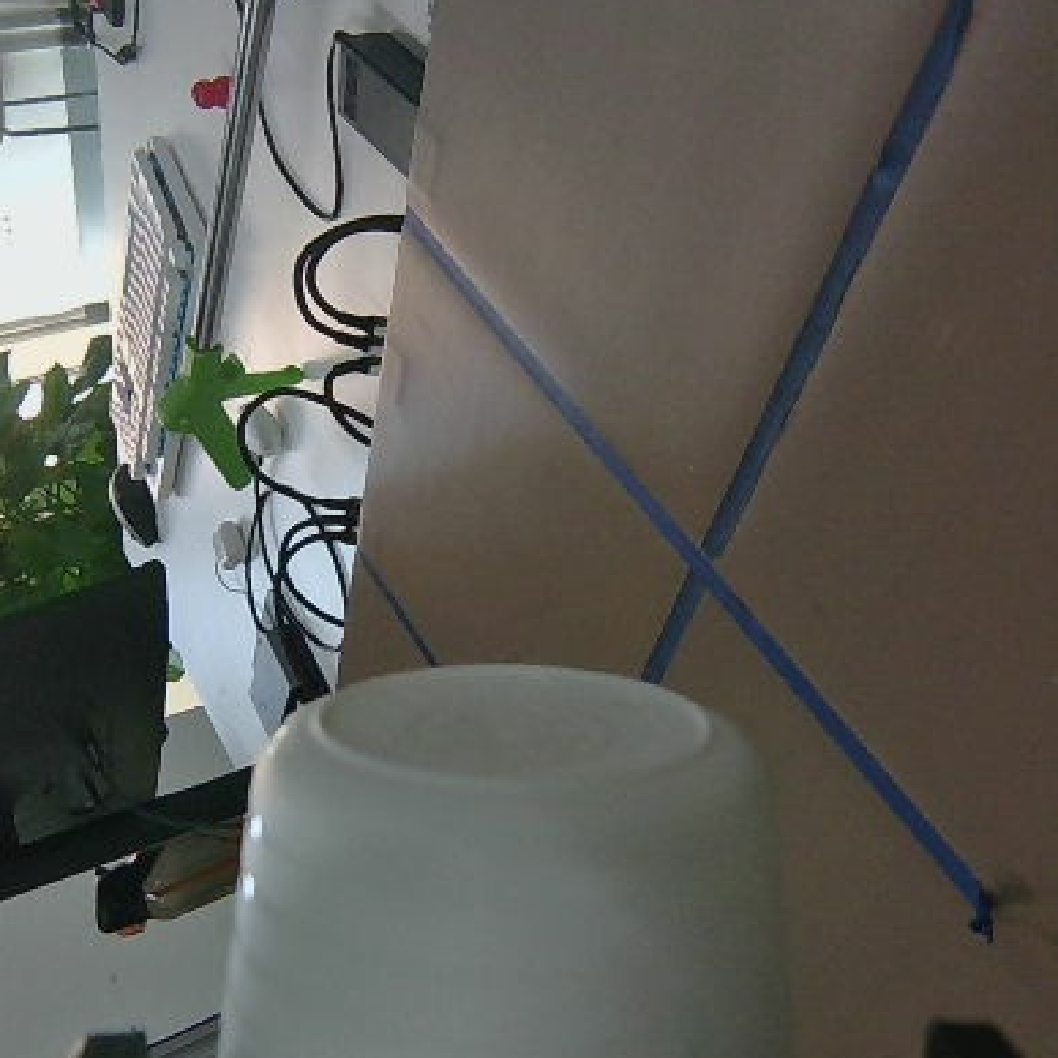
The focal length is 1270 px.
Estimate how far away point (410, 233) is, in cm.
60.5
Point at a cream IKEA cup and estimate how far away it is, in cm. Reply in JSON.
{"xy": [505, 1034], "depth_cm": 14.4}
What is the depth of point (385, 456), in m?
0.709
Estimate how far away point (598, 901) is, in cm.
15.0
